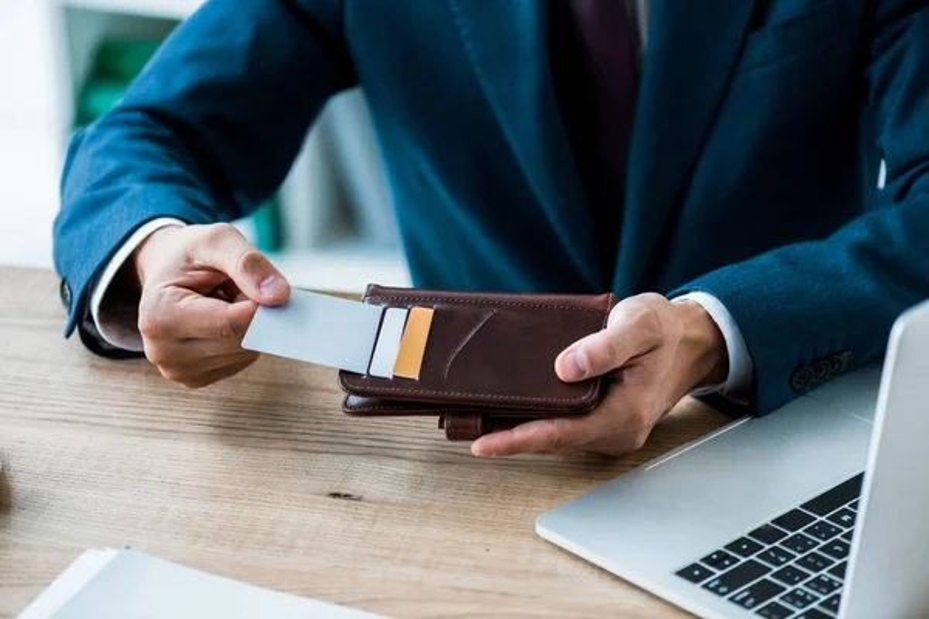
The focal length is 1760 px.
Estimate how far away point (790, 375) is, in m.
1.11
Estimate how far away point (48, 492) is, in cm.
103.0
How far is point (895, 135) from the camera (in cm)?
130.1
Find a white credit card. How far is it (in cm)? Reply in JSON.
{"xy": [318, 331], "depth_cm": 105.7}
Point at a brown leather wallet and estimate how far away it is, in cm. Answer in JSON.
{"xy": [485, 359], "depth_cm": 102.4}
